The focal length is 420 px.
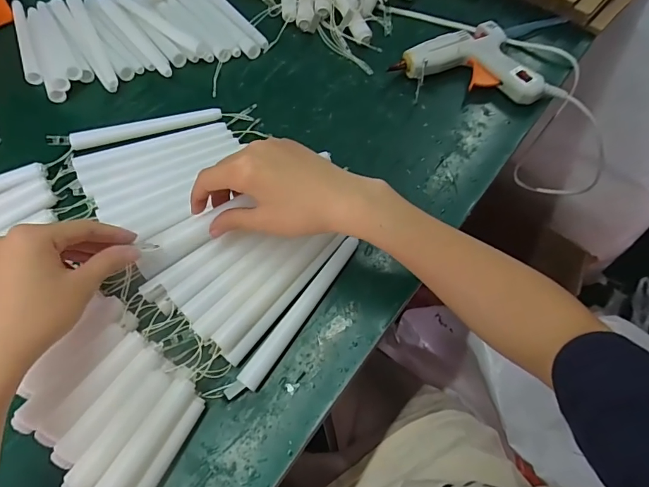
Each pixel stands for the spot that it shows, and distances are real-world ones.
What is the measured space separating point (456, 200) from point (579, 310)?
0.14 meters

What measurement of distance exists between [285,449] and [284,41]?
1.375 feet

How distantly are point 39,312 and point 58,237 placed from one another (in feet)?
0.17

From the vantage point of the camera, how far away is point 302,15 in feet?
1.58

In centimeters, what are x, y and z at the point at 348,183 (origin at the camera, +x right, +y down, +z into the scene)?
(1.6, -4.0, 27.9)

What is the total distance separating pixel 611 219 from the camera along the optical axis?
2.709 ft

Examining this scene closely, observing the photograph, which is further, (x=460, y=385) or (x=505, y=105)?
(x=460, y=385)

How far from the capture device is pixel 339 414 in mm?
594

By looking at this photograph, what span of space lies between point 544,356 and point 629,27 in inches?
21.05

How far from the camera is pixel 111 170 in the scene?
0.41 meters

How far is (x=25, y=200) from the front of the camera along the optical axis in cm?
39.1

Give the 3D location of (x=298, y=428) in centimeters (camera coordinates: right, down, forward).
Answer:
(-1.9, 13.6, 31.0)

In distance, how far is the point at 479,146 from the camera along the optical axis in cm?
40.6

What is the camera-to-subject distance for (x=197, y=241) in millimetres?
352

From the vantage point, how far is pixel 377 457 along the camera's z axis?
20.03 inches

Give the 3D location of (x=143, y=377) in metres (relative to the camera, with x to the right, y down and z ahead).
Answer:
(-0.131, 0.098, 0.305)

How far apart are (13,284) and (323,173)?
20.2cm

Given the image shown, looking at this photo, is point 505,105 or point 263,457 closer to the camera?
point 263,457

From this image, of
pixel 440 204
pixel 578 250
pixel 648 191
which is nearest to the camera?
pixel 440 204

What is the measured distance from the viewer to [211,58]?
473mm

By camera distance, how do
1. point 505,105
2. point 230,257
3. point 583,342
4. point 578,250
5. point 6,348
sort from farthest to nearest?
point 578,250 > point 505,105 > point 230,257 > point 583,342 > point 6,348

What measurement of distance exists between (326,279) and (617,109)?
23.93 inches

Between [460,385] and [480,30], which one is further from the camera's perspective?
[460,385]
